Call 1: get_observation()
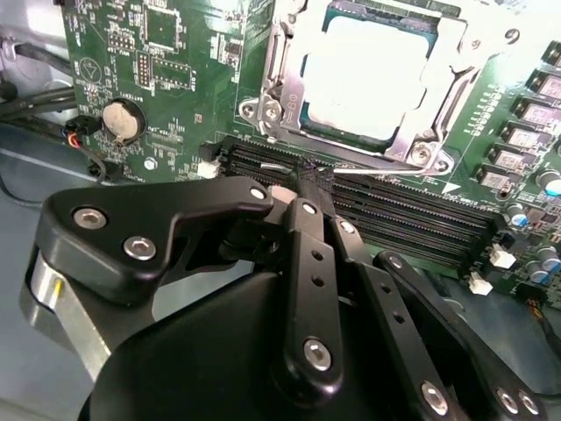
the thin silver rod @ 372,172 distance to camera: 16.8 cm.
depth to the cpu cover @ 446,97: 13.9 cm.
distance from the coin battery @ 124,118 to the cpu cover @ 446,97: 15.3 cm.
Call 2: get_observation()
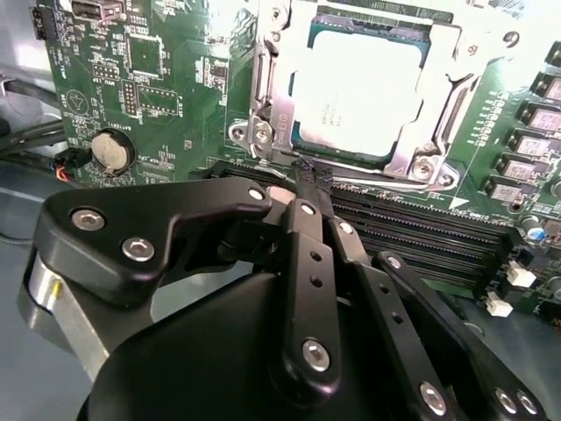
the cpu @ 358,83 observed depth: 13.0 cm.
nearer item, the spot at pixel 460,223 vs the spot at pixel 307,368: The spot at pixel 307,368.
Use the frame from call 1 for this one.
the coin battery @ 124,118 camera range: 17.9 cm.
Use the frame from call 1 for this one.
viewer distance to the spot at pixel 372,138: 15.5 cm.
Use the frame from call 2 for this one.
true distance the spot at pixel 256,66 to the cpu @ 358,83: 4.1 cm.
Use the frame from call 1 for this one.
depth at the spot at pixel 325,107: 15.0 cm.
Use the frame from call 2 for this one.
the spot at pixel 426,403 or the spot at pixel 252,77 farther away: The spot at pixel 252,77.
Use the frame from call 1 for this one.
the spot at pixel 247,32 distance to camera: 14.7 cm.
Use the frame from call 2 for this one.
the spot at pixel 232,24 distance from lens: 13.6 cm.
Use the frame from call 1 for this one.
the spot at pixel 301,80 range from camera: 14.6 cm.
